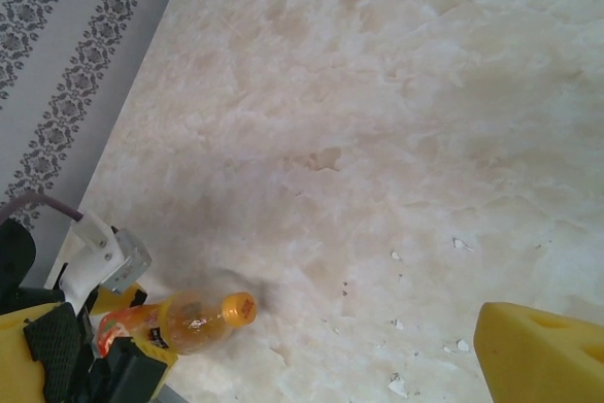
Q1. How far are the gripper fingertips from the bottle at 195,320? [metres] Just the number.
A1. 0.321

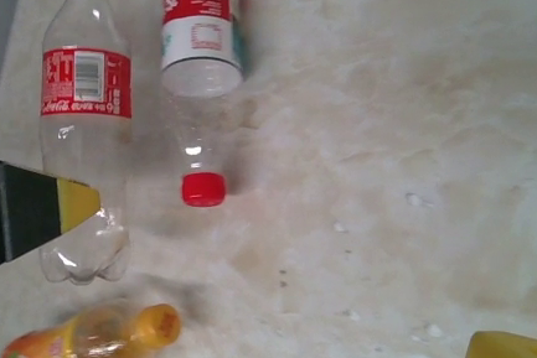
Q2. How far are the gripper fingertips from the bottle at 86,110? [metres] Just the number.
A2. 0.260

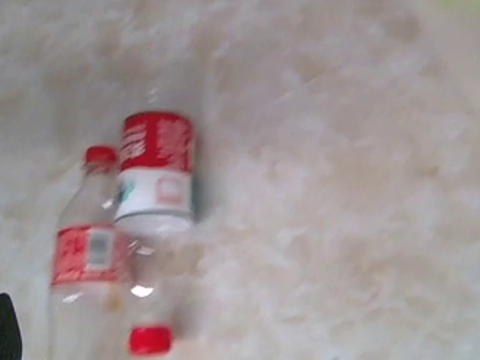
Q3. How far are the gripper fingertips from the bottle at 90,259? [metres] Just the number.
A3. 0.411

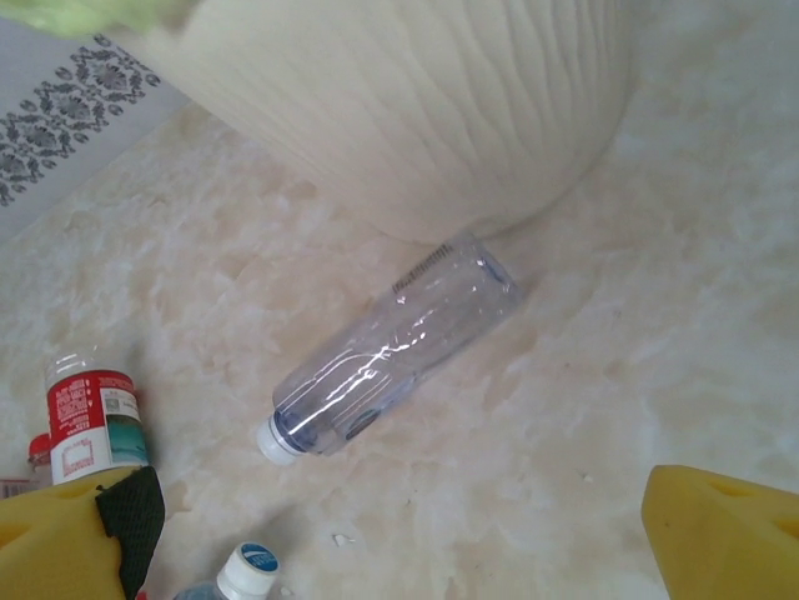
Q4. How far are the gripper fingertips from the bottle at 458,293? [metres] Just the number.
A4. 0.199

